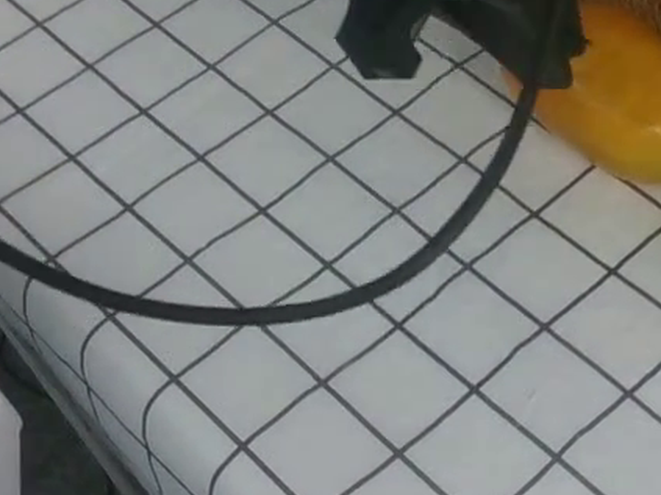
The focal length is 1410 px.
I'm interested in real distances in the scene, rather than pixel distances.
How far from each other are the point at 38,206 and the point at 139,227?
0.054 metres

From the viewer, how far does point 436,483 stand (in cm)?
54.3

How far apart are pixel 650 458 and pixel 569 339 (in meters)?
0.065

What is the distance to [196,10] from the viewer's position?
75.6 centimetres

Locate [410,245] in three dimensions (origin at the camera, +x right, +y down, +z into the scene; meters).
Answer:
(0.034, -0.001, 0.621)

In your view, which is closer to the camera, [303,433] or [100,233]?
[303,433]

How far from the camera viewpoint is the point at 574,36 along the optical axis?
0.509 meters

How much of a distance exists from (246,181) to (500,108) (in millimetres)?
122

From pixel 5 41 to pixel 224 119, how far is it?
14.3 cm

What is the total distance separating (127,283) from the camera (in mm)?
646

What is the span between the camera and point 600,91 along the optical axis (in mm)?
598

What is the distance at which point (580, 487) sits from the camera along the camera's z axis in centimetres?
52.6

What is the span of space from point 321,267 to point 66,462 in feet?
3.468

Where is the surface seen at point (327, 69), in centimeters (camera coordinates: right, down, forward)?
(-0.1, -8.7, 70.5)

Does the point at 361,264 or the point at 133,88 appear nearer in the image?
the point at 361,264

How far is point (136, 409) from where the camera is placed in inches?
23.91

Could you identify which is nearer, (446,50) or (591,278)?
(591,278)

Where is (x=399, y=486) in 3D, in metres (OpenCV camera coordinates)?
(0.026, 0.091, 0.547)

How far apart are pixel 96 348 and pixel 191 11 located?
20.8cm

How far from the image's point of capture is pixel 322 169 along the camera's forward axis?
663 millimetres

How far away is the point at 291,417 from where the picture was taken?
0.579 m
